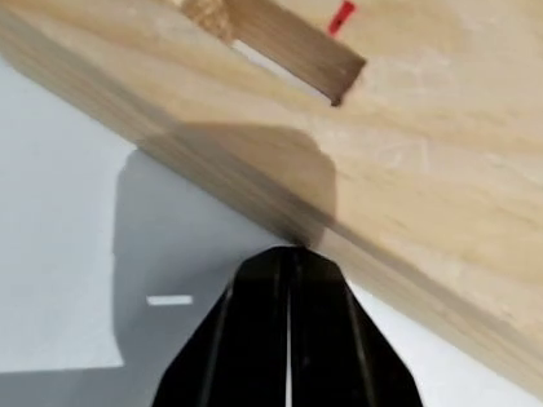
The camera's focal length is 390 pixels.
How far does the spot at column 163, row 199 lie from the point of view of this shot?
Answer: Estimated at 4.2 inches.
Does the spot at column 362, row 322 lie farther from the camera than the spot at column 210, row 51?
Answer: No
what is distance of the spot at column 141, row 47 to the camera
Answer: About 3.5 inches from the camera.
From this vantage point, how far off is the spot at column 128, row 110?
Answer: It's 3.7 inches away.
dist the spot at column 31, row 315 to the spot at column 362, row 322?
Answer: It's about 3.2 inches.
